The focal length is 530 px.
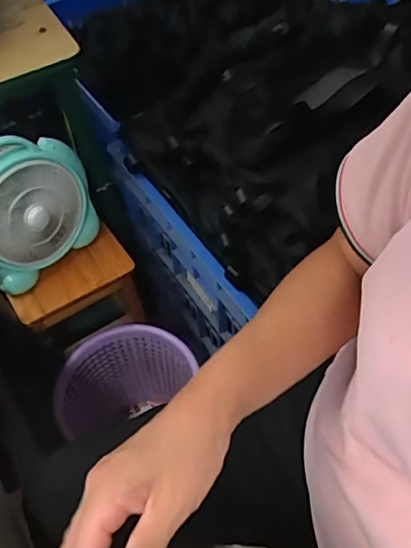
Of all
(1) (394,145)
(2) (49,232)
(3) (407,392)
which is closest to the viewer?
(3) (407,392)

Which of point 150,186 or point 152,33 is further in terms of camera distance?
point 152,33

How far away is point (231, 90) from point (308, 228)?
308mm

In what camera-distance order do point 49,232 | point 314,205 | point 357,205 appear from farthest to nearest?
point 49,232
point 314,205
point 357,205

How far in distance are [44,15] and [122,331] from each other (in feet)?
1.89

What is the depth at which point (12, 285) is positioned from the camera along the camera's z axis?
90.2 centimetres

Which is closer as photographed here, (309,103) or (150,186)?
(309,103)

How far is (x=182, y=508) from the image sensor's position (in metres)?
0.30

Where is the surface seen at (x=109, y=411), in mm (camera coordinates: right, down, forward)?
(-200, 286, 1084)

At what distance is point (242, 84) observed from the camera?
87.2 centimetres

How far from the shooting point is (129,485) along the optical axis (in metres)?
0.30

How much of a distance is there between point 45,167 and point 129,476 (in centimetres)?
64.2

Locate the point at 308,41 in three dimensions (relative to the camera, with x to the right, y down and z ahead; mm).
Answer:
(163, -370, 860)

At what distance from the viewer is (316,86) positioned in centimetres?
83.7

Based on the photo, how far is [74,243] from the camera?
95.3cm

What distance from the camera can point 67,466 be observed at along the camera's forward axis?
53.6cm

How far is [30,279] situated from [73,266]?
0.262ft

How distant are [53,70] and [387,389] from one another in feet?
2.33

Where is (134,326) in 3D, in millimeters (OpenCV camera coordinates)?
(-142, 104, 1047)

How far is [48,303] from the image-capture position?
2.987ft

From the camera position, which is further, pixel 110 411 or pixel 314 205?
pixel 110 411

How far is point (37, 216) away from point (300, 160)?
424 millimetres

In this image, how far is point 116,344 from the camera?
3.497 feet
